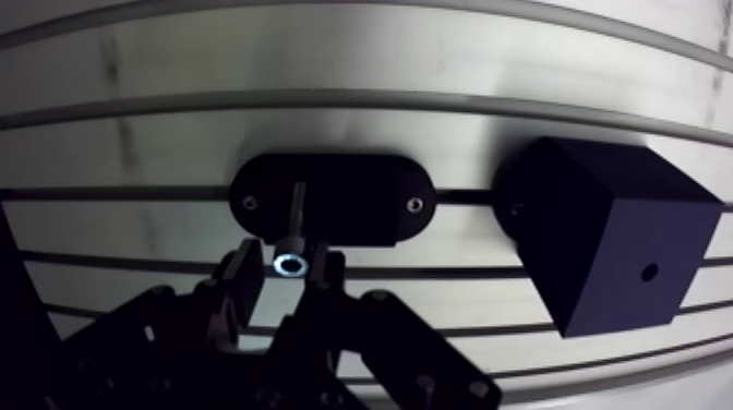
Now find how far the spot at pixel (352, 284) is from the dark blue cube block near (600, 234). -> about 14.2 cm
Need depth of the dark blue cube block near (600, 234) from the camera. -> about 14.8 cm
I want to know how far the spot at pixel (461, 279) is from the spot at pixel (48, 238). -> about 27.4 cm
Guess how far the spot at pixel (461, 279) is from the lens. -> about 24.4 cm
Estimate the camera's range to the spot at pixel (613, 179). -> about 15.3 cm
